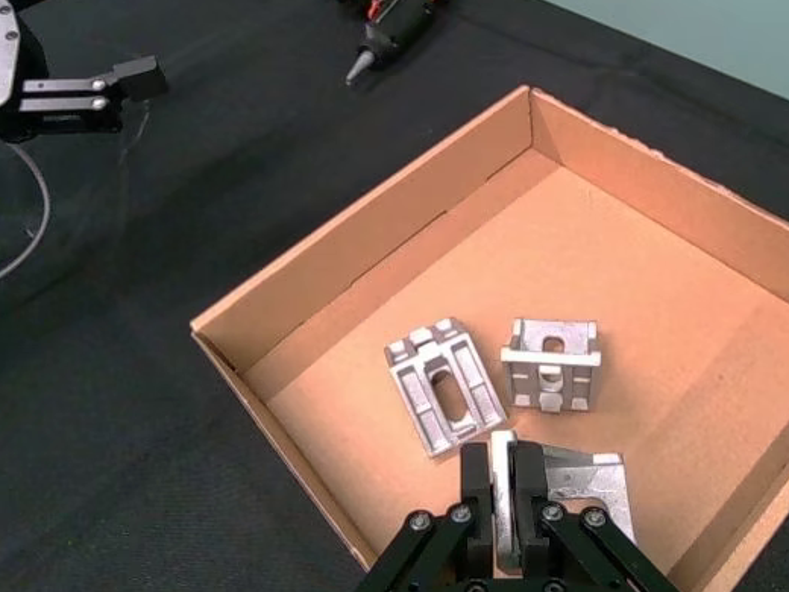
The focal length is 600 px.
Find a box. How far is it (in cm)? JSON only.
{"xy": [751, 337], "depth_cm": 25.2}
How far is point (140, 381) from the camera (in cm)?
27.6
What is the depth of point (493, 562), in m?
0.131
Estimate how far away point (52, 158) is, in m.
0.385
